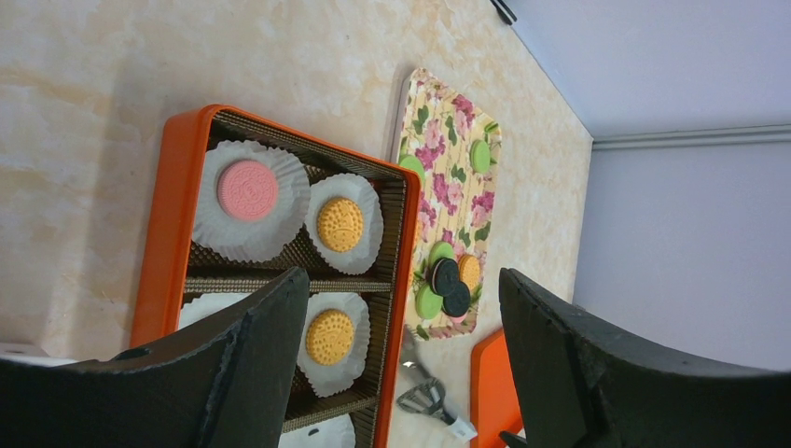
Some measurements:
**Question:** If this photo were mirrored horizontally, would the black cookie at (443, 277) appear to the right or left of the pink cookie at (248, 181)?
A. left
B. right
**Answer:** A.

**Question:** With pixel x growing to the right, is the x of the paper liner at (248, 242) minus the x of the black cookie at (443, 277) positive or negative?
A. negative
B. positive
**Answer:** A.

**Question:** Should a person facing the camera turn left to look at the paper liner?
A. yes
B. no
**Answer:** B.

